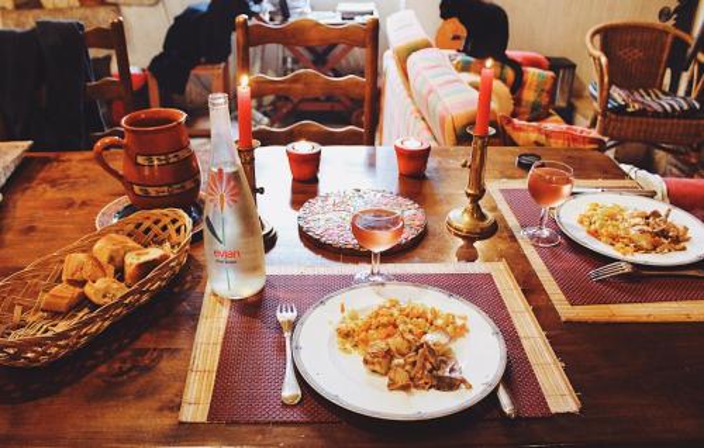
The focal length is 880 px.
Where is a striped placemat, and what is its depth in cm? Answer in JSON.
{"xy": [258, 344], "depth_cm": 117.4}
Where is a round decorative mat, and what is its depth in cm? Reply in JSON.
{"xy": [340, 214], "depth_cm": 147.6}
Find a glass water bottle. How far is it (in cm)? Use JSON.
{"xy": [230, 214], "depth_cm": 122.4}
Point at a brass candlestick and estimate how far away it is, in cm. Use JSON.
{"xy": [475, 193], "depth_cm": 143.7}
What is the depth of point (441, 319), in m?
1.189
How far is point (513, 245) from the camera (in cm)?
140.8
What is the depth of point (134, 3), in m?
4.355
